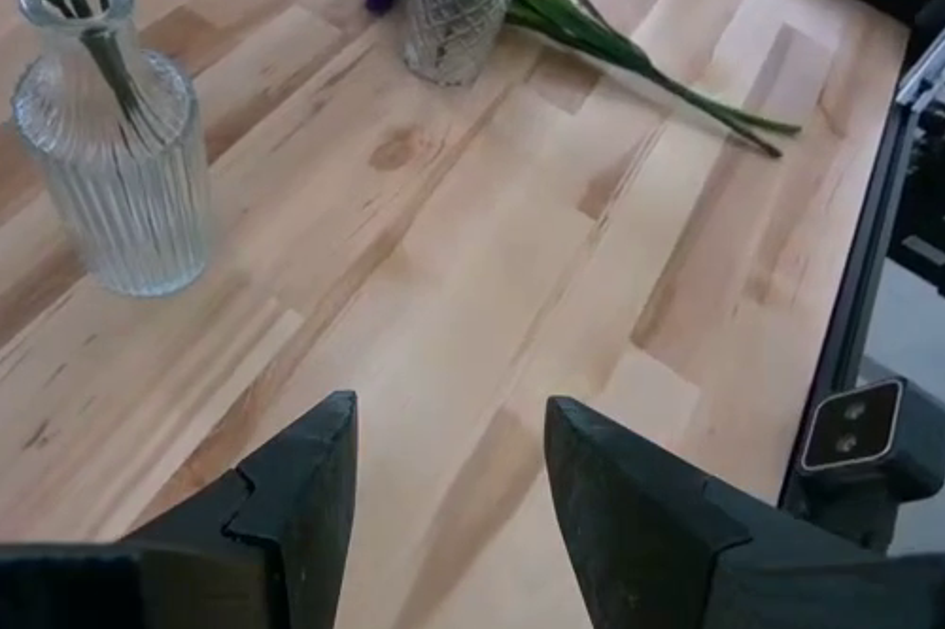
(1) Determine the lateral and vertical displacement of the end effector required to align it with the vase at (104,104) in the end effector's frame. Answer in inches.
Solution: left by 4.1 in, up by 2.1 in
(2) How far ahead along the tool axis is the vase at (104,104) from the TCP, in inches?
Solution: 4.0 in
